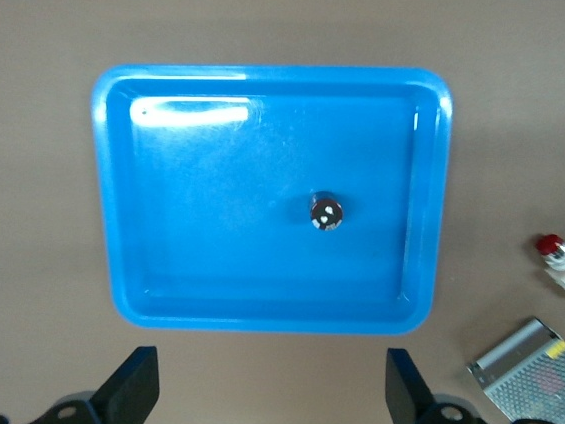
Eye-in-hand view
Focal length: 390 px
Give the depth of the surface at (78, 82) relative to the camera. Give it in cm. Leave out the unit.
38.9
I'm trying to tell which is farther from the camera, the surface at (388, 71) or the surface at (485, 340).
surface at (485, 340)
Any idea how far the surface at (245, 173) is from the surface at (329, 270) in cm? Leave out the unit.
13.7
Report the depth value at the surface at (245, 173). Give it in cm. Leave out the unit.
40.0
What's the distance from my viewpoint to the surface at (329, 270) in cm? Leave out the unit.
41.8
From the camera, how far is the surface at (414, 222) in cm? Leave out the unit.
39.3
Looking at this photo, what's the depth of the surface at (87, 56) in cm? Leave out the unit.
38.4
